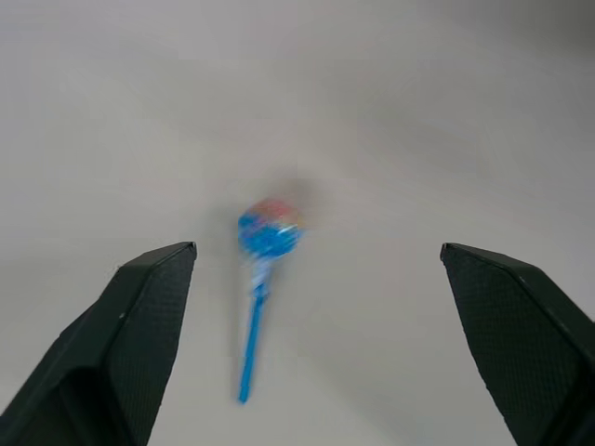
As the crow flies, the surface at [241, 336] to the surface at [445, 245] is 0.120 m.
As the crow flies, the candy at [264, 242] to the surface at [253, 318] is 0.039 m.
As the crow flies, the surface at [149, 368] to the surface at [173, 355] is 0.014 m.
As the crow flies, the surface at [104, 317] to the surface at [541, 370] is 0.077 m.
From the viewpoint of this photo, the candy at [264, 242] is 0.186 m away.
The range from the camera to the surface at [241, 336] is 0.185 m.
